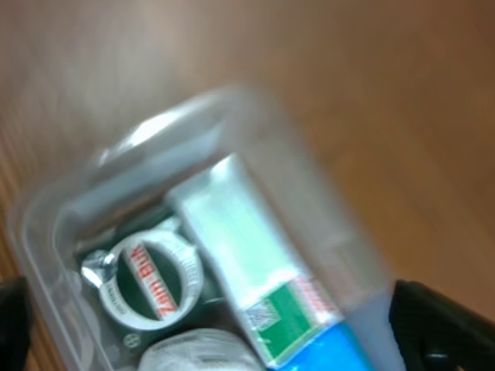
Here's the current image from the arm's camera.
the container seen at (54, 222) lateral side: left
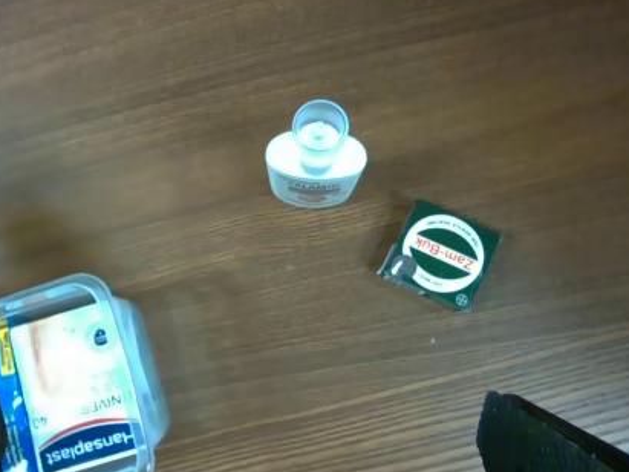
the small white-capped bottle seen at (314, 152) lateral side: right
